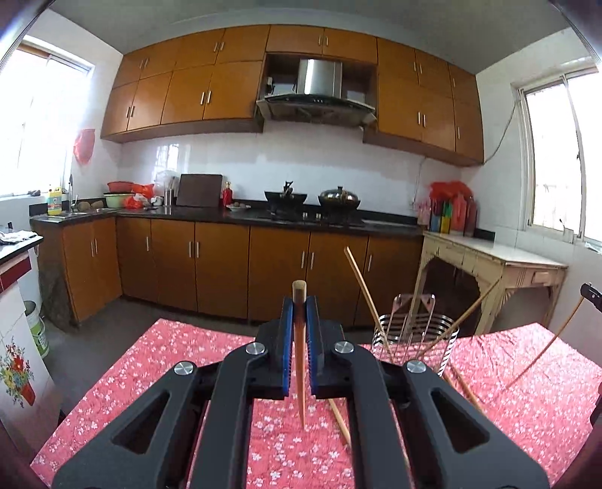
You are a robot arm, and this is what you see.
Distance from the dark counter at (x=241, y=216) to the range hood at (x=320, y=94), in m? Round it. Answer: 1.1 m
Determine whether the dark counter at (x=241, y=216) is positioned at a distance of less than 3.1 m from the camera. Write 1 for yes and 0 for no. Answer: 1
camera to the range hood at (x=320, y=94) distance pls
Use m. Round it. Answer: 1.4 m
